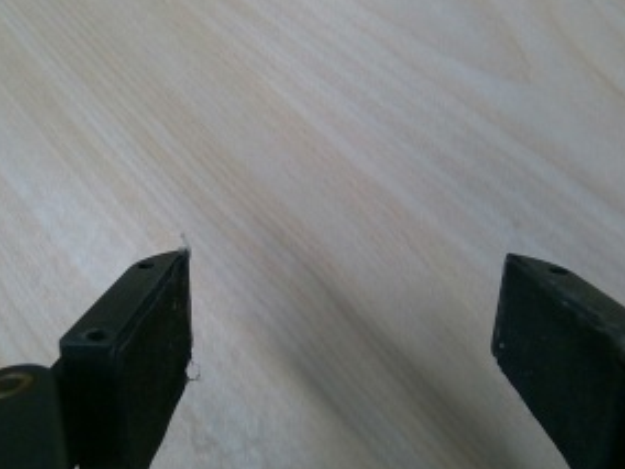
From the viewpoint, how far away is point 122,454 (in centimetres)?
6.4

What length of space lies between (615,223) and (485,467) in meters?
0.070

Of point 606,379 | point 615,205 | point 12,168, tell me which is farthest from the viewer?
point 12,168

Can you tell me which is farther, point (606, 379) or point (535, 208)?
point (535, 208)

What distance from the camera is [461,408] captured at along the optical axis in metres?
0.121

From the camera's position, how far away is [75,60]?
0.504 feet

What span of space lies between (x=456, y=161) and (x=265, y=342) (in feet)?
0.235

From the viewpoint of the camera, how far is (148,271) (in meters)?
0.081

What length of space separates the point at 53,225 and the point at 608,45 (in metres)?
0.167

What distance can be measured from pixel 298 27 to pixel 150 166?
0.200 ft

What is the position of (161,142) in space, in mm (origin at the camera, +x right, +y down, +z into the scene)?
(-46, -28, 144)

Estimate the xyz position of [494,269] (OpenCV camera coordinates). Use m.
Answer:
(0.047, 0.009, 0.126)

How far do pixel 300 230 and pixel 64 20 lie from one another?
108 millimetres

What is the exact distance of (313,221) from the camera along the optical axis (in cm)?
13.4

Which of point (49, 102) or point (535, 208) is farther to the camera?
point (49, 102)

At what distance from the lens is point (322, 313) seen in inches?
5.09

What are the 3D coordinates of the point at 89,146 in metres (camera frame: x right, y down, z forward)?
(-0.070, -0.027, 0.147)

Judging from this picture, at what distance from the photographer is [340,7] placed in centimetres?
14.4

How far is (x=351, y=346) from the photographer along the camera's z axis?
0.416ft

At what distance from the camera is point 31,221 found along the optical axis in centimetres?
14.5

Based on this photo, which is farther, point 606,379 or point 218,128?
point 218,128

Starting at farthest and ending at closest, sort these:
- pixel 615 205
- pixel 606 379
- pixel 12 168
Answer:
1. pixel 12 168
2. pixel 615 205
3. pixel 606 379

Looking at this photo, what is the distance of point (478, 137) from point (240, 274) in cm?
7.5
